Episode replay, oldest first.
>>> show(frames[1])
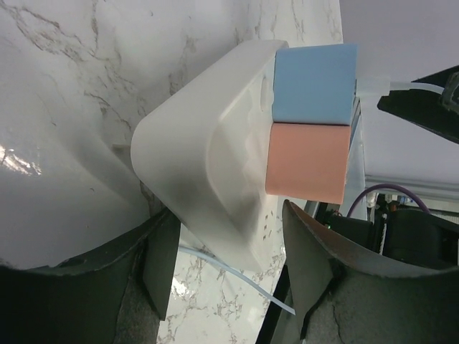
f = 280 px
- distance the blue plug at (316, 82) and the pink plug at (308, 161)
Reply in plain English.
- Close to 42 mm.
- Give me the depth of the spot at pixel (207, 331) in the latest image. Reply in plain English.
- Estimated at 193 mm.
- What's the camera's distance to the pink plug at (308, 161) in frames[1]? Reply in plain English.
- Maybe 152 mm.
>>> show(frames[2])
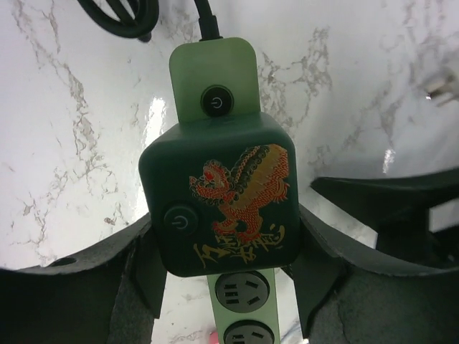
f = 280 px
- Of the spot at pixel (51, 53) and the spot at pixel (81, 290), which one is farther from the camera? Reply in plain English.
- The spot at pixel (51, 53) is the more distant one.
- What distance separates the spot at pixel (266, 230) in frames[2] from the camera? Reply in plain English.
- 105 mm or so.
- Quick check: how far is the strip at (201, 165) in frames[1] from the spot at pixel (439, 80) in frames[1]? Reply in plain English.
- Roughly 181 mm.
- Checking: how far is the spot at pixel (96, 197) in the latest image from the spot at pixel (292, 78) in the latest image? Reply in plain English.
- Just about 200 mm.
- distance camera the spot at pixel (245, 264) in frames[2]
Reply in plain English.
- Depth: 110 mm.
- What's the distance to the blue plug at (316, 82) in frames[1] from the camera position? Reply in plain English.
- I'd estimate 148 mm.
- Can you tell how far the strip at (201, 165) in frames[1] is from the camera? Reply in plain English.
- Around 89 mm.
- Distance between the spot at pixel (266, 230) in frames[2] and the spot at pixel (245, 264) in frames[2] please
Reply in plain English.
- It's about 17 mm.
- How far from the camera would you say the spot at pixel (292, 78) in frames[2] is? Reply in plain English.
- About 230 mm.
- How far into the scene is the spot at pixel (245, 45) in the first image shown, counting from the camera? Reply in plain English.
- It's about 170 mm away.
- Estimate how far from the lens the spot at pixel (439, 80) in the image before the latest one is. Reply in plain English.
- Estimated at 181 mm.
